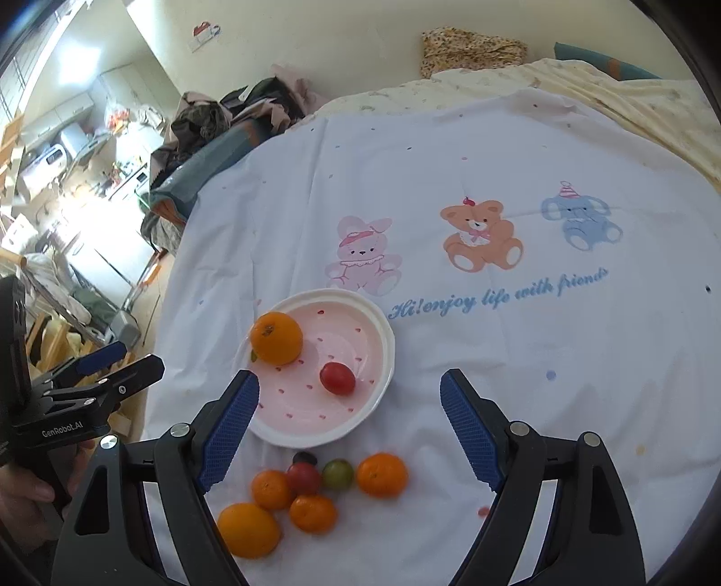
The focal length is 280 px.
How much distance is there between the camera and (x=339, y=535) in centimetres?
18.5

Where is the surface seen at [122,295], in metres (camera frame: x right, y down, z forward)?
(-2.020, -0.037, 1.862)

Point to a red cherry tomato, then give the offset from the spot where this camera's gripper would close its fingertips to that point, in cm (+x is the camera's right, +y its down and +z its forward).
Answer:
(336, 378), offset (-1.4, 4.3, 14.2)

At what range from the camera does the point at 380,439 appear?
0.238 meters

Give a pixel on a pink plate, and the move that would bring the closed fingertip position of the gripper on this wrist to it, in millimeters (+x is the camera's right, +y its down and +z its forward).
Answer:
(382, 333), offset (35, 0, 166)

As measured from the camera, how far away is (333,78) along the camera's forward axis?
3.711 feet

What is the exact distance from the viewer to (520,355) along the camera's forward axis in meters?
0.227

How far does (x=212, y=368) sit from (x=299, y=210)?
32.3 cm

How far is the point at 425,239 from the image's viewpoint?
1.186 ft

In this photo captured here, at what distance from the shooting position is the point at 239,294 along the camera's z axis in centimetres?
41.9

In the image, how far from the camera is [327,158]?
57.0 cm

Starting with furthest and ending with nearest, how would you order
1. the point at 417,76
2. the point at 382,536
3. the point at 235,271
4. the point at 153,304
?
the point at 153,304 > the point at 417,76 > the point at 235,271 > the point at 382,536

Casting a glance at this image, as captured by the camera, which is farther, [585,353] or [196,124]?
[196,124]

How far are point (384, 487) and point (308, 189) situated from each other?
519 mm

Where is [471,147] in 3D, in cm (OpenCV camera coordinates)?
(24.2, -30.1, 45.2)

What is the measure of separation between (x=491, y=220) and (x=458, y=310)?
15.2 cm

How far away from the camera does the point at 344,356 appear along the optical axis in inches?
12.47

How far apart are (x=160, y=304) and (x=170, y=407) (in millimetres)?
1715

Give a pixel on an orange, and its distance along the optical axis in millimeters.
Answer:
(275, 337), 303 millimeters

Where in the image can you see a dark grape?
[305, 457]

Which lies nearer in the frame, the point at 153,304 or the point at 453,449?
the point at 453,449
